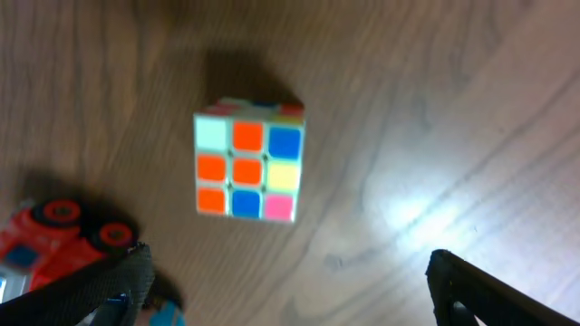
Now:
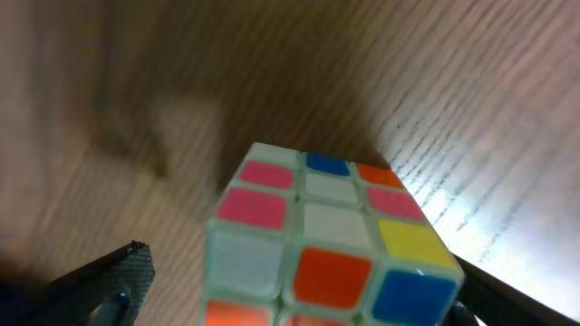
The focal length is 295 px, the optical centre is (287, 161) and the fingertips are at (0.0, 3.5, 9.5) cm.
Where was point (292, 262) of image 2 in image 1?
[231, 130]
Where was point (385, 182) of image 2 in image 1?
[294, 108]
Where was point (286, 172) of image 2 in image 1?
[237, 107]
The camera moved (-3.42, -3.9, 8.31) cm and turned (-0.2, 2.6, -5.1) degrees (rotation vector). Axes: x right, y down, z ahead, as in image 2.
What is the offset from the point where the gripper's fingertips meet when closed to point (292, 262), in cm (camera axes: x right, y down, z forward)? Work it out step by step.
Match in image 1: (231, 130)
Lens distortion: small
Corrected for the turn = (231, 130) rotated by (0.2, -2.6, 5.1) degrees = (220, 123)
Disparity in y = 123 − 262 = -139 px
Pixels from centre = 123 − 161 = -38 px
Depth = (focal length × move down − pixels from centre × move ahead) ÷ disparity = (295 × (-3.9) − (-38) × 8.31) ÷ (-139) = (-1150.5 − (-315.78)) ÷ (-139) = -834.72 ÷ (-139) = 6.0 cm
Right of the camera = (x − centre x) × depth ÷ focal length = (292 − 287) × 6.0 ÷ 295 = 0.1 cm
Down from the camera = (y − centre y) × depth ÷ focal length = (262 − 161) × 6.0 ÷ 295 = 2.1 cm
Offset = (right, down, depth) − fingertips = (0.1, 2.1, 6.0) − (0.0, 3.5, 9.5) = (0.1, -1.4, -3.5) cm
Would closing now pinch that exact spot? no
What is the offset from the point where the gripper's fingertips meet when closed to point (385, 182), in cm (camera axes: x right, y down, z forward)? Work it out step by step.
Match in image 1: (294, 108)
Lens distortion: small
Corrected for the turn = (294, 108) rotated by (0.2, -2.6, 5.1) degrees = (285, 107)
Disparity in x = 285 − 385 = -100 px
Pixels from centre = 285 − 287 = -2 px
Depth = (focal length × move right − pixels from centre × move ahead) ÷ disparity = (295 × (-3.42) − (-2) × 8.31) ÷ (-100) = (-1008.9 − (-16.62)) ÷ (-100) = -992.28 ÷ (-100) = 9.9 cm
Right of the camera = (x − centre x) × depth ÷ focal length = (385 − 287) × 9.9 ÷ 295 = 3.3 cm
Down from the camera = (y − centre y) × depth ÷ focal length = (182 − 161) × 9.9 ÷ 295 = 0.7 cm
Offset = (right, down, depth) − fingertips = (3.3, 0.7, 9.9) − (0.0, 3.5, 9.5) = (3.3, -2.8, 0.4) cm
Would closing now pinch that exact spot? no
